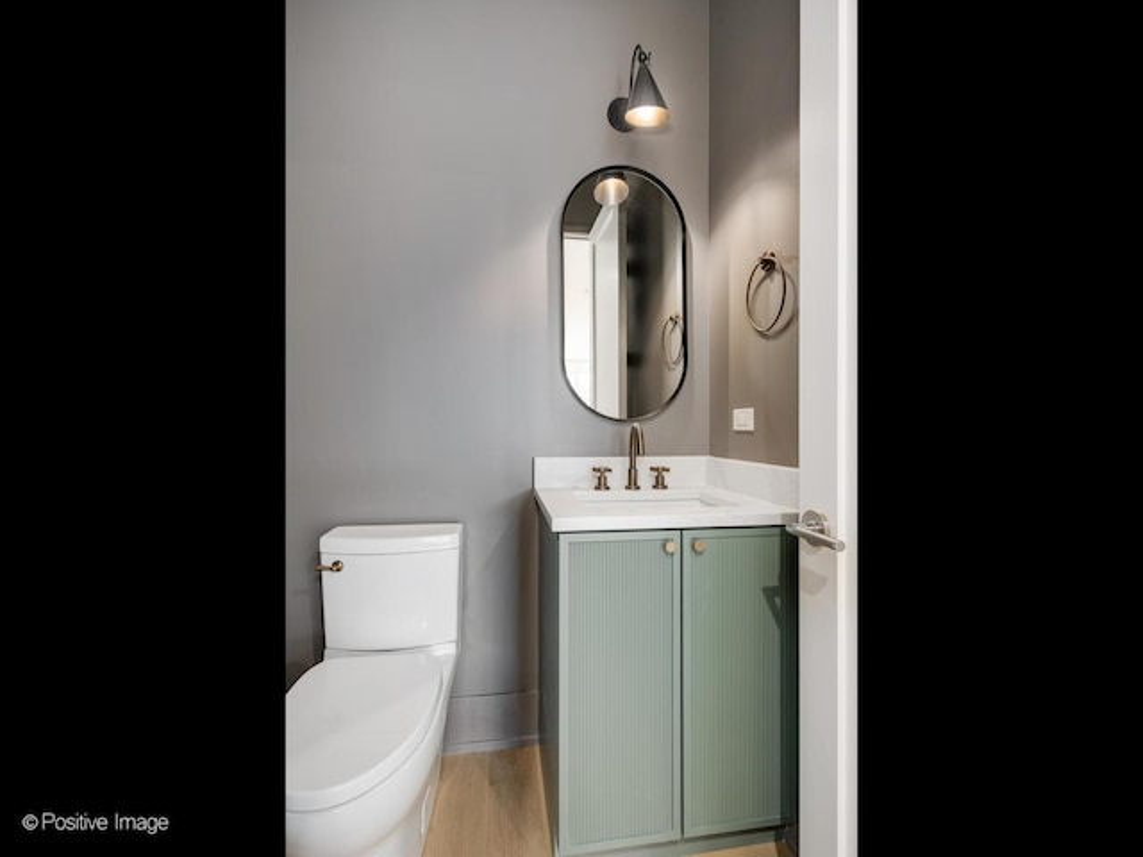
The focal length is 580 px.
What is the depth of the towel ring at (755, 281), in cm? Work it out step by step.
Endpoints: (775, 252), (756, 332)
Physical span ≈ 21.1 cm
Span in the image = √((775 - 756)² + (332 - 252)²) = 82 px
Distance = focal length · physical span / span in the image = 580 · 21.1 / 82 = 149.2 cm
